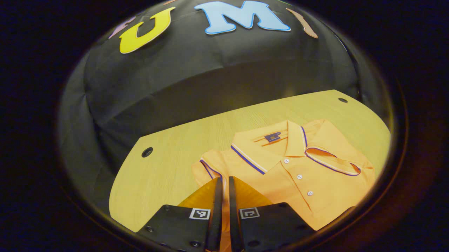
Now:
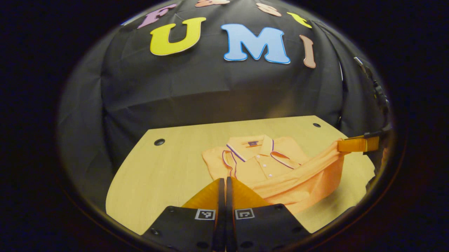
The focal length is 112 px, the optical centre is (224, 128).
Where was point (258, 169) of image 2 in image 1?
[292, 187]
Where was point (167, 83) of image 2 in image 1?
[145, 79]
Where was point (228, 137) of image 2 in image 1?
[234, 133]
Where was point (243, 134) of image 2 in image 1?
[255, 125]
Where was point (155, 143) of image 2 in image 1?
[142, 155]
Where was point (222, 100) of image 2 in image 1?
[216, 83]
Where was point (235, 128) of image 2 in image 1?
[242, 117]
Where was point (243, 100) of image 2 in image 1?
[246, 78]
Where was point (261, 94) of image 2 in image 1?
[267, 67]
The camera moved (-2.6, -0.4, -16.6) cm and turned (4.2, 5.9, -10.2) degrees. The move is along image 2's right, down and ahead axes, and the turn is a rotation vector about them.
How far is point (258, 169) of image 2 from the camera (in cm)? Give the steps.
Same point in image 1: (292, 187)
Lens distortion: too large to triangulate
Depth ~ 29.7 cm
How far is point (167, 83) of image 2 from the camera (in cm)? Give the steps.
Same point in image 1: (145, 79)
Lens distortion: too large to triangulate
Depth ~ 49.1 cm
